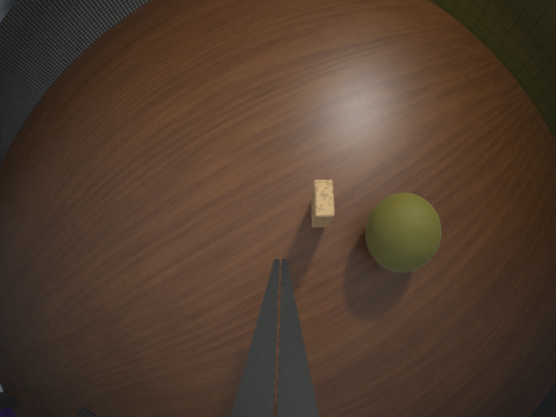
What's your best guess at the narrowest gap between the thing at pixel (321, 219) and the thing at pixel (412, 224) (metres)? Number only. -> 0.027
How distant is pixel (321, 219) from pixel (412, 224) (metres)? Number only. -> 0.057
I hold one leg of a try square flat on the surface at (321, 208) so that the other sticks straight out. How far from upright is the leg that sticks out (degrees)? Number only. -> 2
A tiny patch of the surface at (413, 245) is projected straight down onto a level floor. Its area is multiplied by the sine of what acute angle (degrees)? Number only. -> 66
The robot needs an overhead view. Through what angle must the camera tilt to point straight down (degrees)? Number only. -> 13
